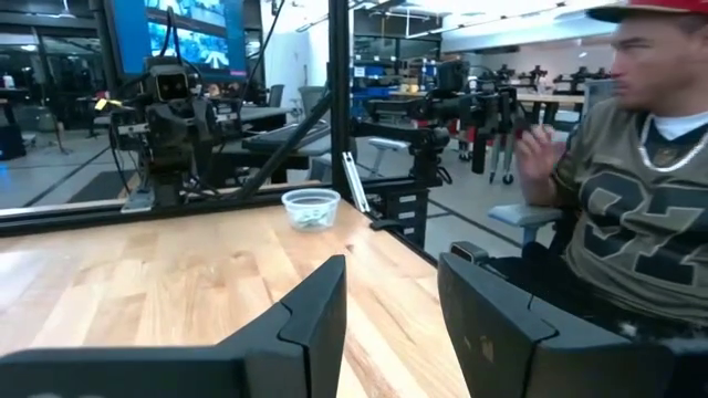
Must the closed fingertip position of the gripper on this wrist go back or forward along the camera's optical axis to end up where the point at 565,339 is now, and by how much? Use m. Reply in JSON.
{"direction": "back", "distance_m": 0.052}

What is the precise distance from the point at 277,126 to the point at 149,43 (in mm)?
500

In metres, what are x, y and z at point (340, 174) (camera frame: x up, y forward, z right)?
(0.064, 0.812, -0.038)

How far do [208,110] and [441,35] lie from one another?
16.463 feet

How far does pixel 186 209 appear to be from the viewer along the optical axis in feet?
2.315

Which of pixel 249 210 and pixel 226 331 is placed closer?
pixel 226 331

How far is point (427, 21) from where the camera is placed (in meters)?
4.804

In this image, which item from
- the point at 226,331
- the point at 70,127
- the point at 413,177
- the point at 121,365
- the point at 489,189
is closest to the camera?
the point at 121,365

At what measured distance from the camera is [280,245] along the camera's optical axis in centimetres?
57.9

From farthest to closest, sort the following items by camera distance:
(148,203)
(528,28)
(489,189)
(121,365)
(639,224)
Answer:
(528,28)
(489,189)
(148,203)
(639,224)
(121,365)

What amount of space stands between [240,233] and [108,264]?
194 mm

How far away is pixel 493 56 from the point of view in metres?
4.860

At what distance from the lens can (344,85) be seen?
75.4 centimetres

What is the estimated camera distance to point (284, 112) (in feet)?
4.838

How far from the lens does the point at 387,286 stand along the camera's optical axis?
1.514ft

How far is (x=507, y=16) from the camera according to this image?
184.93 inches

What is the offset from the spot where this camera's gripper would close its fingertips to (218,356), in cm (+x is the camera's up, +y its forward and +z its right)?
(0.4, -7.5, -2.4)

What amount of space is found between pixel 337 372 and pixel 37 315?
0.480 m

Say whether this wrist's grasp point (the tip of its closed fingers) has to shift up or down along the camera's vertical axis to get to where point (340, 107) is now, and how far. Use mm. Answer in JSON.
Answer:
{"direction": "up", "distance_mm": 221}

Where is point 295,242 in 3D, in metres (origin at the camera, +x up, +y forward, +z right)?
(-0.066, 0.589, -0.100)

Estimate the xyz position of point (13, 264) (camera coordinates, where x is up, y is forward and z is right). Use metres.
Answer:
(-0.090, 0.511, -0.494)

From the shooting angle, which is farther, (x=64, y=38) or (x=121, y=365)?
(x=64, y=38)

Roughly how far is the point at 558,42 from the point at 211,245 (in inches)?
211.77

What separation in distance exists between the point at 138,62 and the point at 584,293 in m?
1.320

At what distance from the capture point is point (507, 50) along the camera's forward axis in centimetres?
481.8

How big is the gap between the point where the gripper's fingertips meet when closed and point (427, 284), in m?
0.378

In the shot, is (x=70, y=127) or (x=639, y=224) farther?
(x=70, y=127)
